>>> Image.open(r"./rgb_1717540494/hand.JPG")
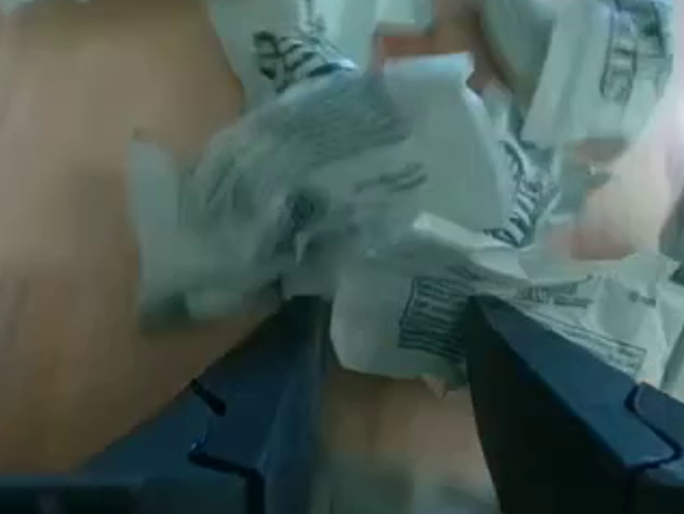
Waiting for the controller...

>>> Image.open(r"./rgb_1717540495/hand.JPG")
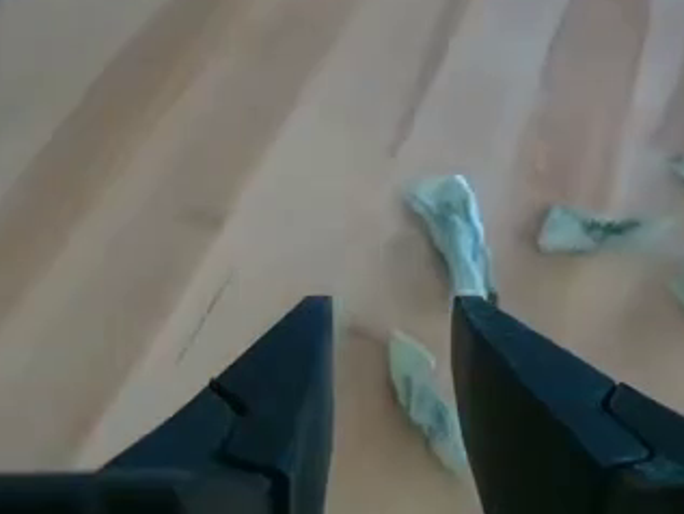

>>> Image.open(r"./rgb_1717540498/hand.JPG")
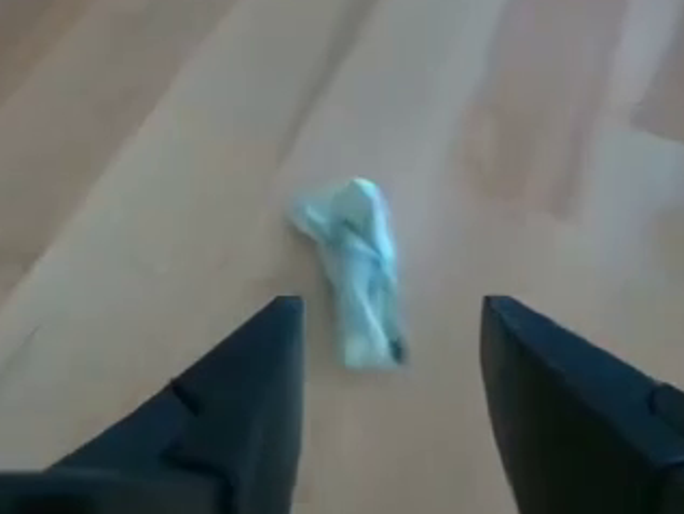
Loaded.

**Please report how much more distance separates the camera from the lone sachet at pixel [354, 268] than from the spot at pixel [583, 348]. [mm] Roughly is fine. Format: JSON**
{"result_mm": 95}

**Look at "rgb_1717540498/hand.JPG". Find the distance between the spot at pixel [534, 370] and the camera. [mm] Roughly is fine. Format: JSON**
{"result_mm": 87}

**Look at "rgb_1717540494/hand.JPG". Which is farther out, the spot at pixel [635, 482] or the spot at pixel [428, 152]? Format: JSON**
{"result": "spot at pixel [428, 152]"}

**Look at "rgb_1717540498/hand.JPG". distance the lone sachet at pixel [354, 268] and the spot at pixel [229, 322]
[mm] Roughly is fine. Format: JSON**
{"result_mm": 35}

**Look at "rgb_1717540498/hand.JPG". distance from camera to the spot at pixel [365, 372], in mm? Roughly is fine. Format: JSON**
{"result_mm": 180}

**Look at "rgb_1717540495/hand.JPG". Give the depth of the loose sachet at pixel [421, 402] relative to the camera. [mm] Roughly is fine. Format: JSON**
{"result_mm": 224}

